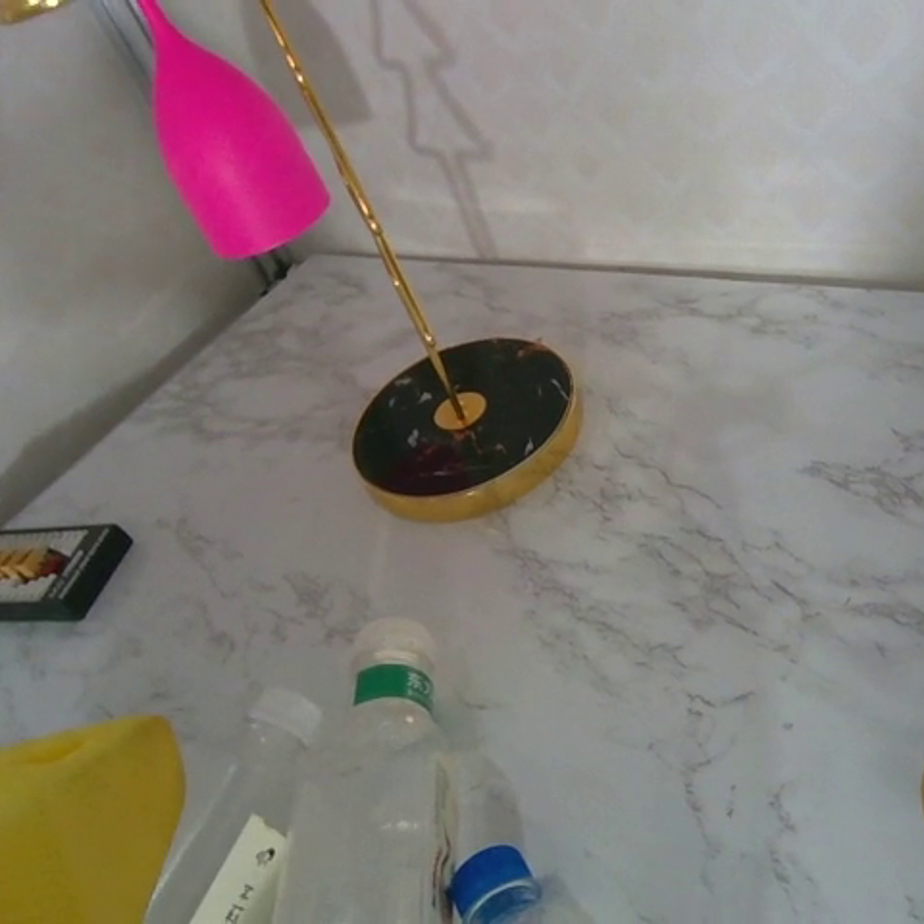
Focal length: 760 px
(1) Based on the image, should the gripper go right or left to steer clear of the frosted white plastic bottle located at 370,838?
Solution: right
(2) State whether the blue cap located at 495,871 appears to the left or right of the gripper in the photo.
Solution: left
(3) Would the fingertips go beyond being level with the frosted white plastic bottle located at 370,838 if the gripper moved 10 inches the way it points?
Solution: yes
(4) Which vertical direction, in this photo, should the gripper move to put distance between itself and the frosted white plastic bottle located at 370,838?
Solution: up
(5) If the gripper travels 6 inches the way it's pointing, do its fingertips stop short of the point level with the blue cap located at 495,871?
Solution: no
